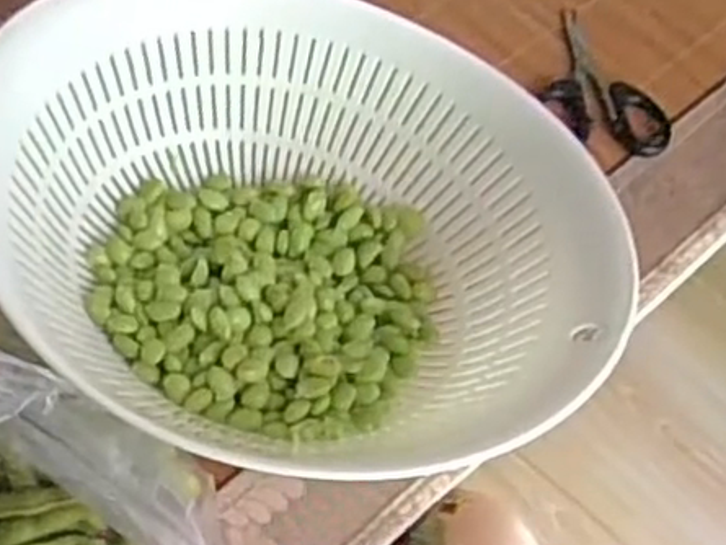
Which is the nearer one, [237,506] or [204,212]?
[237,506]

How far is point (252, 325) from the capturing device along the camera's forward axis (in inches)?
17.62

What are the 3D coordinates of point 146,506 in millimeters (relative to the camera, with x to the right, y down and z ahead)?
(-86, 92, 368)

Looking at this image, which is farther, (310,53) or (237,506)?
(310,53)

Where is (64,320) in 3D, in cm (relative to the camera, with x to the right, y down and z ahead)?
(-13.0, 2.0, 40.9)

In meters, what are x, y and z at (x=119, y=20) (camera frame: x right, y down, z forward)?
(-0.117, -0.119, 0.467)

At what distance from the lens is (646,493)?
1.052 metres

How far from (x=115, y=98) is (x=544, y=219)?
21.1 cm

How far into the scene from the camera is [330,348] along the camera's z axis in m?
0.446

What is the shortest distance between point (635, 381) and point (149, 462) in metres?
0.851

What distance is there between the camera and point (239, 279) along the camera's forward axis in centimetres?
46.0

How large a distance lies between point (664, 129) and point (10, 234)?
39.1 centimetres

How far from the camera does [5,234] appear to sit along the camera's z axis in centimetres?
40.1

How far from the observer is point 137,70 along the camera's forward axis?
483mm

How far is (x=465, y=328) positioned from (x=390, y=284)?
1.67 inches

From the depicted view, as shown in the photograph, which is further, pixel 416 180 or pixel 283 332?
pixel 416 180

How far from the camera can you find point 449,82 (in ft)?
1.639

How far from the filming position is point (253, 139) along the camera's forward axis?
52.3 centimetres

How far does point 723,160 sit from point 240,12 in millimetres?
300

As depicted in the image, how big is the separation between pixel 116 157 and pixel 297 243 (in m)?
0.101

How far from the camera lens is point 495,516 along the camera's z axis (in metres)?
0.500
